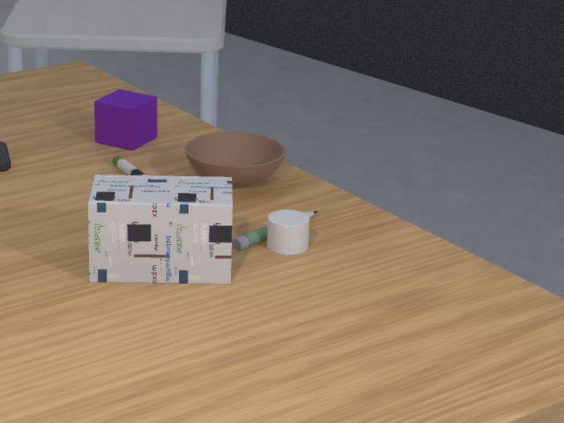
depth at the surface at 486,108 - 4.00 m.
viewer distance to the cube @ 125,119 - 1.56 m.
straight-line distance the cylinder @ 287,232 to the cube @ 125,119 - 0.31 m.
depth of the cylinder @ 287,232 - 1.33 m.
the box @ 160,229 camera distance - 1.26 m.
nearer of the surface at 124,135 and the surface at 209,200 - The surface at 209,200.
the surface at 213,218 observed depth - 1.26 m.
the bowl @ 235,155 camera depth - 1.54 m.
